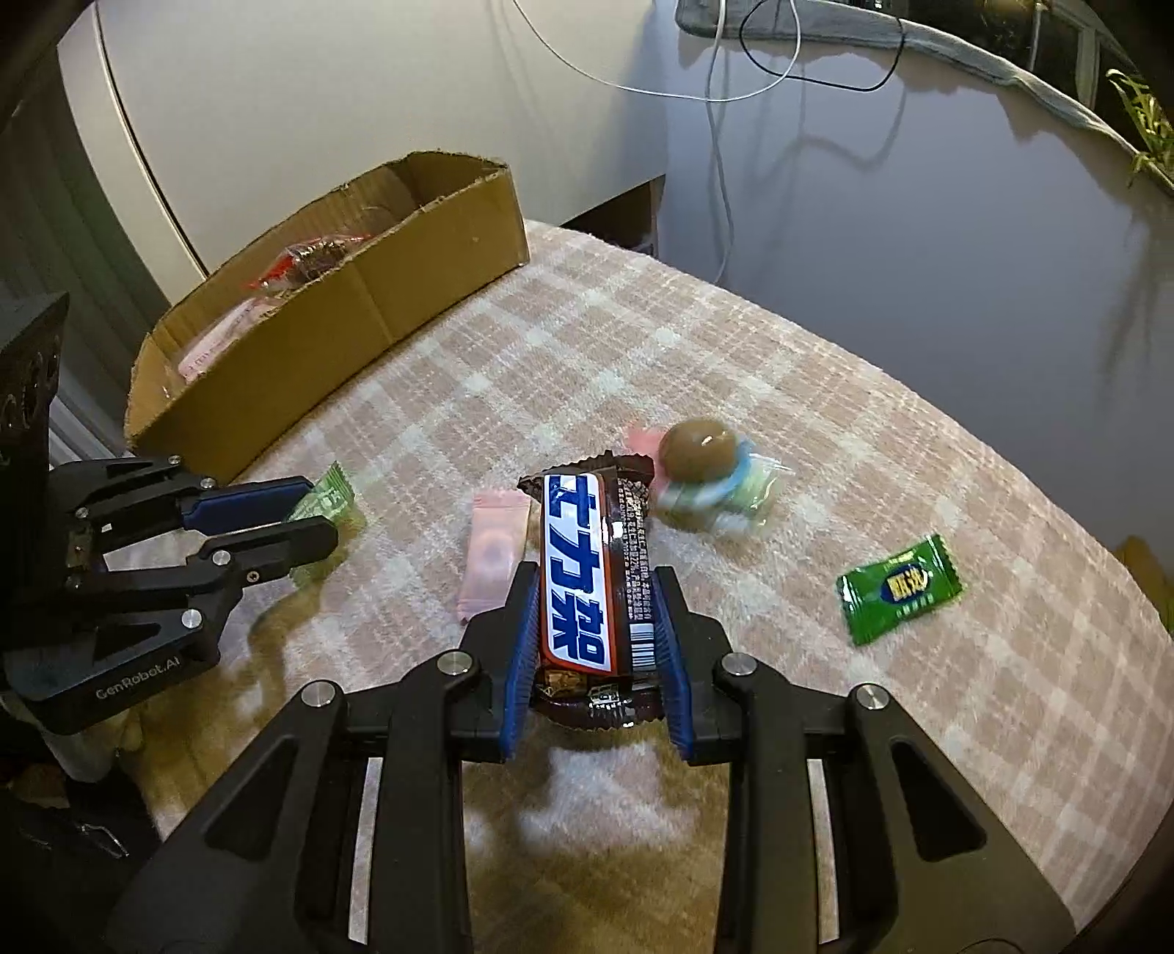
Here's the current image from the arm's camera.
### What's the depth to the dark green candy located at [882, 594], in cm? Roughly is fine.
12

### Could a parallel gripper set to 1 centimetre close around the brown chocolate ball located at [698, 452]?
No.

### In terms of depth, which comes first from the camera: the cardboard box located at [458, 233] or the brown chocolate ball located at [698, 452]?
brown chocolate ball

